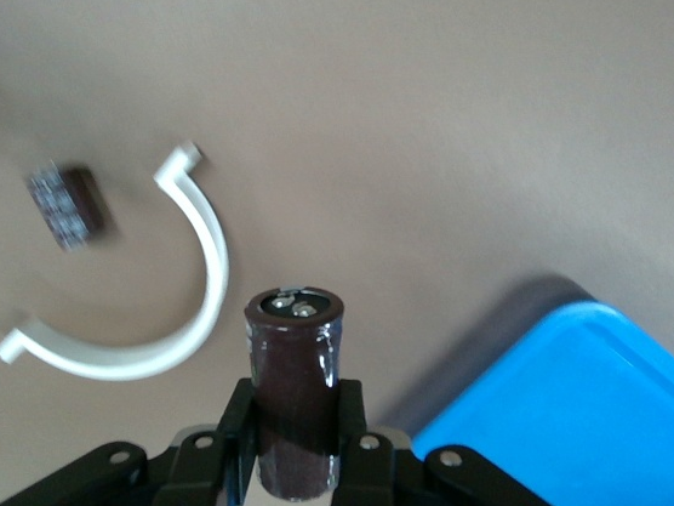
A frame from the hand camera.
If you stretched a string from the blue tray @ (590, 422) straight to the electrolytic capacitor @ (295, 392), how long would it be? approx. 34.0 centimeters
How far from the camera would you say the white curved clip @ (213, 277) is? approx. 29.8 centimeters
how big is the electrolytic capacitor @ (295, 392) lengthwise approx. 6.5 centimeters
